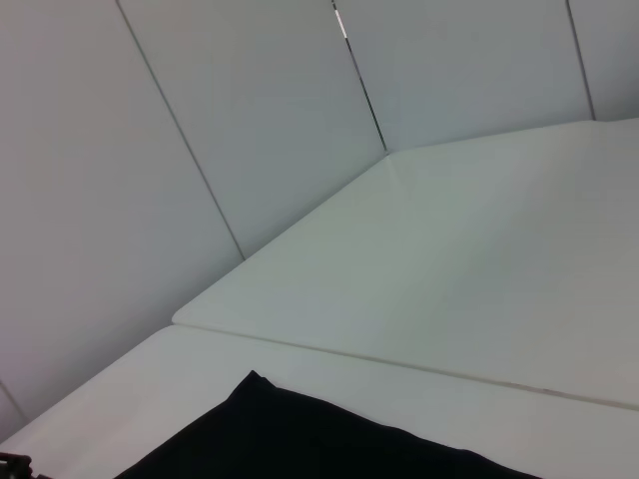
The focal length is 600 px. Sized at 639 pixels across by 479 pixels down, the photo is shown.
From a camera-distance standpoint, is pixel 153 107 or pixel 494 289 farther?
pixel 153 107

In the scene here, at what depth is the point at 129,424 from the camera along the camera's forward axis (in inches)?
25.81

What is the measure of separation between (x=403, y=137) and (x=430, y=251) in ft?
1.593

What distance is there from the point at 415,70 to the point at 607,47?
0.321 meters

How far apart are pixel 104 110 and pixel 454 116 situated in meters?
0.590

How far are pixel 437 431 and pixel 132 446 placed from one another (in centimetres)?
32.3

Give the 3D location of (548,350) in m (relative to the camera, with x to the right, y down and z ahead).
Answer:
(0.181, 0.088, 0.494)

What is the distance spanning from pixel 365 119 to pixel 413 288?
23.17 inches

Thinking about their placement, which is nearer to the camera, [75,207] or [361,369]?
[361,369]

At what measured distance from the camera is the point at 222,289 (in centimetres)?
91.4

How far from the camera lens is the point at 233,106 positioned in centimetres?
99.6

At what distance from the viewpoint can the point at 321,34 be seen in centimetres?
110.3

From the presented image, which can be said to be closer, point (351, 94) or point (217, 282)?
point (217, 282)

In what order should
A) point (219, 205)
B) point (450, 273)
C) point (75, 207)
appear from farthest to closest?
1. point (219, 205)
2. point (75, 207)
3. point (450, 273)

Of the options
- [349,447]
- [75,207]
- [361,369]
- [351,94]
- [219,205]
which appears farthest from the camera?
[351,94]

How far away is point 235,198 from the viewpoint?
1.009 meters

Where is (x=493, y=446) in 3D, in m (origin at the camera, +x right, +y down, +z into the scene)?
(0.117, 0.142, 0.424)

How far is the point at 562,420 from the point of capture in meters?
0.422

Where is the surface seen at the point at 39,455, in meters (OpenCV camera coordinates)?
(-0.315, 0.236, 0.674)

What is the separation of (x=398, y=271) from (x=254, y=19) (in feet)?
1.756

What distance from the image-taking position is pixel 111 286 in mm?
883

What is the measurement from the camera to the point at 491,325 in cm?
55.6

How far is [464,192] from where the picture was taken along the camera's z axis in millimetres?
884
